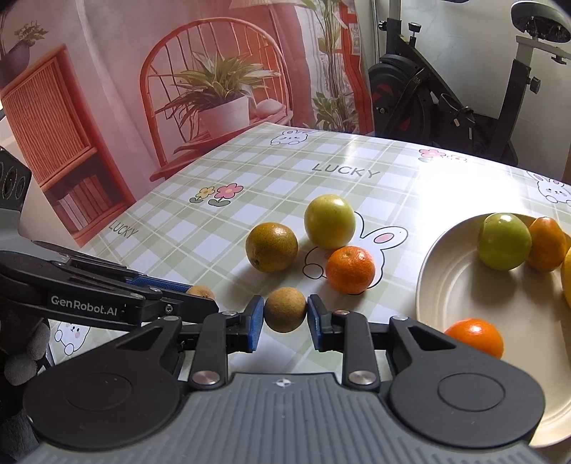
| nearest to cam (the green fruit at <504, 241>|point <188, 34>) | green fruit at <504, 241> |
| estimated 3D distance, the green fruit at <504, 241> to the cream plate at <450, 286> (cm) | 5.4 |
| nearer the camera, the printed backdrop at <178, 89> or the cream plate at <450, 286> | cream plate |
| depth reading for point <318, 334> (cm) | 9.8 |
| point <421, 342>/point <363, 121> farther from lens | point <363, 121> |
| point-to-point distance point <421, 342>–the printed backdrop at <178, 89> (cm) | 67.9 |
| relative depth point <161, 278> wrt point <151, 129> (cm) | -29.6 |
